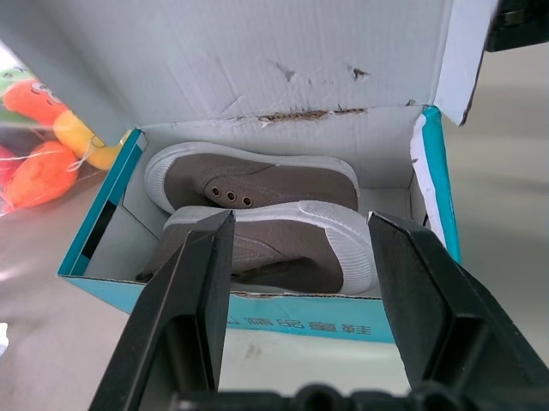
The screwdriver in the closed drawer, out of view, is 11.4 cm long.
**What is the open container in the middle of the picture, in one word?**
Box

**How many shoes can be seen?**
Two shoes

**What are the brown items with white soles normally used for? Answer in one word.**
Walking

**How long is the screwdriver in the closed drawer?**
11.4 cm

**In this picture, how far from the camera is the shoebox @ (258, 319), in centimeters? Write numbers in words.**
twenty centimetres

